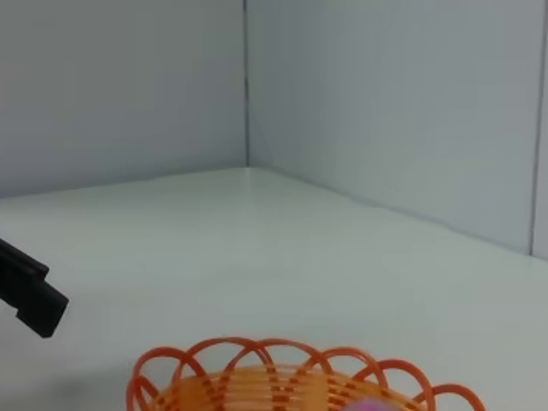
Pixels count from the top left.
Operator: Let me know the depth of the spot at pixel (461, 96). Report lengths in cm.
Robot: approximately 73.3 cm
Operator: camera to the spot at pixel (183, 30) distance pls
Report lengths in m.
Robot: approximately 0.953 m
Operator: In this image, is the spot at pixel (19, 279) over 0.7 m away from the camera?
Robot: no
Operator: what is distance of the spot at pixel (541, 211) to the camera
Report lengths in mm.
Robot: approximately 676 mm
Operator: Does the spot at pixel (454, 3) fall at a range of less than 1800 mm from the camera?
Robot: yes
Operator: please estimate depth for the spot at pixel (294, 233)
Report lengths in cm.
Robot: approximately 75.1 cm
